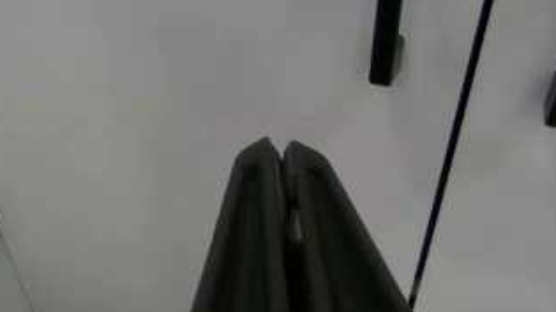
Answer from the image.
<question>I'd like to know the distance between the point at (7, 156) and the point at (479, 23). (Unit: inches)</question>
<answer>~15.0 in</answer>
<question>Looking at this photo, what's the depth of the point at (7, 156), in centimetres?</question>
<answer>~46.8 cm</answer>
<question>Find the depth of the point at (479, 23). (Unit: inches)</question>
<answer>~10.5 in</answer>
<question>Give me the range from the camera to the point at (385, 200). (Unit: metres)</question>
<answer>~0.341 m</answer>
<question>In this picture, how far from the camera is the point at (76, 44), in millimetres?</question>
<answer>~364 mm</answer>
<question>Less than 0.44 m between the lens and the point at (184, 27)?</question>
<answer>yes</answer>
